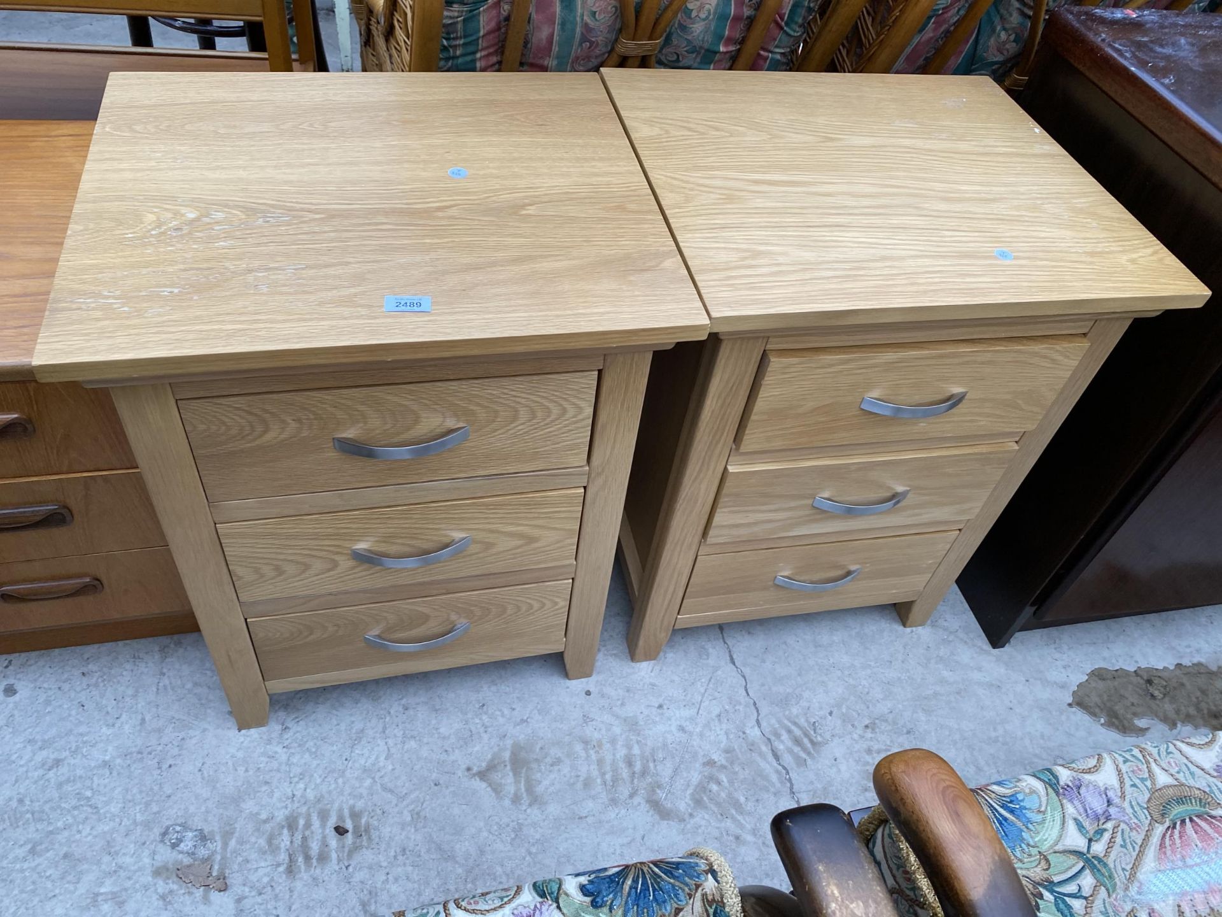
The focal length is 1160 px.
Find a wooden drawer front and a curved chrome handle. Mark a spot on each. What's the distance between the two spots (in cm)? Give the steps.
Wooden drawer front: at (387, 419), depth ~ 99.0 cm
Curved chrome handle: at (402, 450), depth ~ 100.5 cm
Offset in the image plane ~ 2.8 cm
Depth offset = 100.5 - 99.0 = 1.5 cm
Straight-line distance = sqrt(offset in the image plane**2 + depth offset**2) = sqrt(2.8**2 + 1.5**2) = 3.2 cm
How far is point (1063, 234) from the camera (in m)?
1.117
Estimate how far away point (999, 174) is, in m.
1.176
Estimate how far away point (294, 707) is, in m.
1.336
